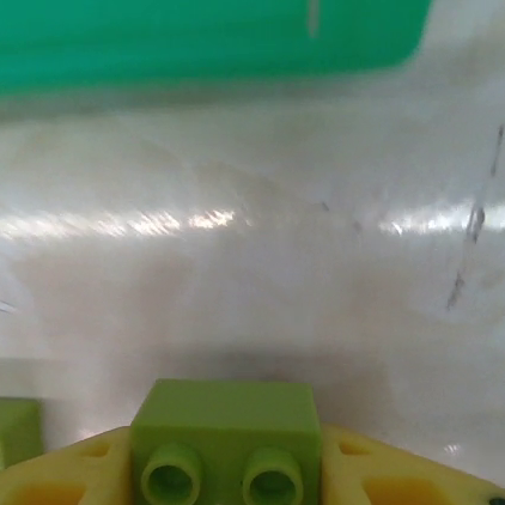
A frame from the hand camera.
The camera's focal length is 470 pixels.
Is the fingertip distance to the lime eight-stud brick at (226, 452) shorter than 3 cm? (Y/N)
Y
